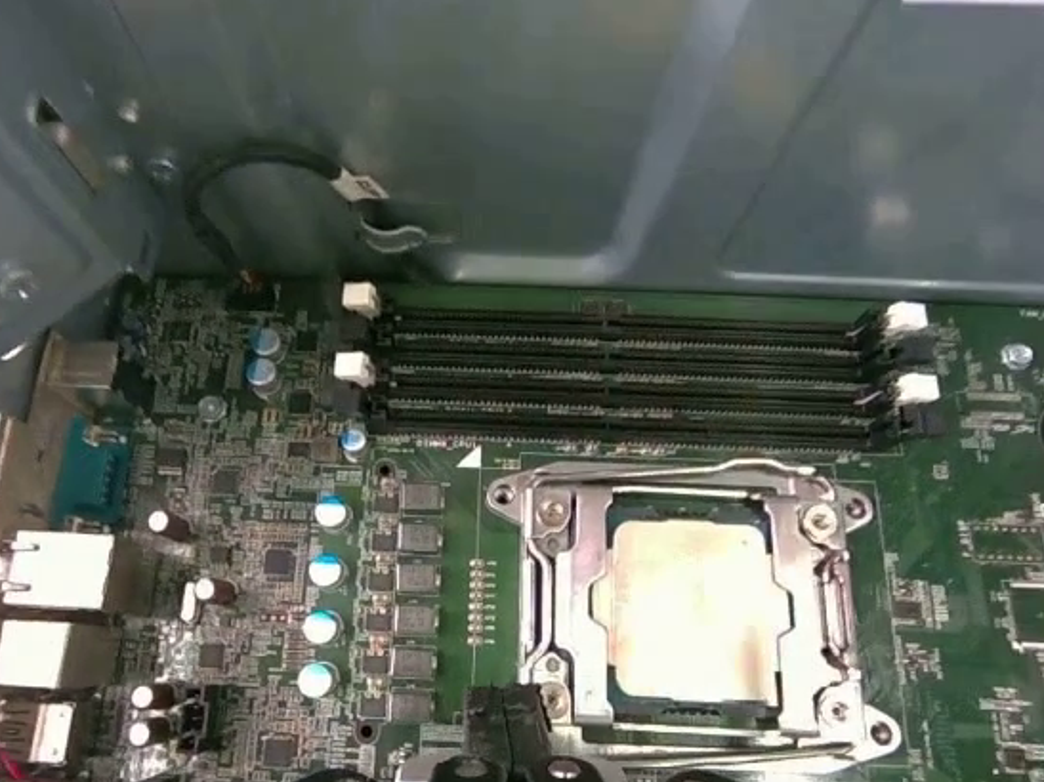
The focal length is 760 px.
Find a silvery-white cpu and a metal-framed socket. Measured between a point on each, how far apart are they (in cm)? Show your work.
Silvery-white cpu: pixel (693, 607), depth ≈ 18.6 cm
Metal-framed socket: pixel (556, 582), depth ≈ 19.0 cm
Difference in the image plane ≈ 3.4 cm
Depth difference = 19.0 - 18.6 = 0.4 cm
Distance = √(difference in the image plane² + depth difference²) = √(3.4² + 0.4²) = 3.4 cm
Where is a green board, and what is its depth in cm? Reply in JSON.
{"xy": [229, 582], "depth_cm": 19.6}
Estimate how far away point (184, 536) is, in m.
0.20
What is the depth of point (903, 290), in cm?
21.7
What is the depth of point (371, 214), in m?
0.20
